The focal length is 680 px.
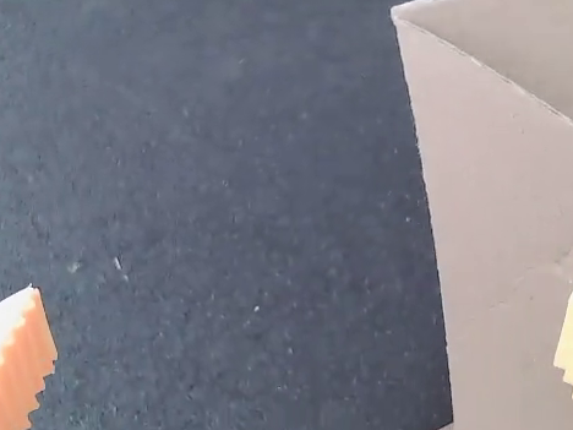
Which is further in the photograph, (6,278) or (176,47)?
(176,47)

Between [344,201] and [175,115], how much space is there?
0.086m

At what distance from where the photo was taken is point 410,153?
0.303 meters

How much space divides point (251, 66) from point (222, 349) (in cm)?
13.2

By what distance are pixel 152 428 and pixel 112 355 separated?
3.4cm

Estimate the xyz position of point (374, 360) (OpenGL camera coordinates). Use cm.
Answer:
(3.6, -6.0, -27.1)

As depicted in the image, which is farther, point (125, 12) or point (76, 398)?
point (125, 12)

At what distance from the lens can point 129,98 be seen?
30.4 cm

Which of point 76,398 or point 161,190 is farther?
point 161,190

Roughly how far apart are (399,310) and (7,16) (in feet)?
0.811

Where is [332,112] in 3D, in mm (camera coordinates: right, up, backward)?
(21, 47, -307)

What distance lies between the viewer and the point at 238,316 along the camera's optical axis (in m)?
0.274

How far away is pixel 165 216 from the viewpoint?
28.6cm

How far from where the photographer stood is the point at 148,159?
29.4 centimetres

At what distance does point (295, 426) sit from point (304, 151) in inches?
4.73

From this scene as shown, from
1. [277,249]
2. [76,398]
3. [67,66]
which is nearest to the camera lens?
[76,398]

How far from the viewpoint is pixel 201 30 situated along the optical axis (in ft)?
1.046

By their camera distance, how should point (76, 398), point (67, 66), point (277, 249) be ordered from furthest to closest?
point (67, 66), point (277, 249), point (76, 398)

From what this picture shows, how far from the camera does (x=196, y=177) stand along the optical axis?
0.293 meters

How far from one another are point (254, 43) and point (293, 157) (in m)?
0.063

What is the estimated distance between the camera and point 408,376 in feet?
0.884

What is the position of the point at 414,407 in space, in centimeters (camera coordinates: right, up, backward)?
(5.2, -8.0, -26.5)

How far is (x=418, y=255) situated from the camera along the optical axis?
0.287 meters
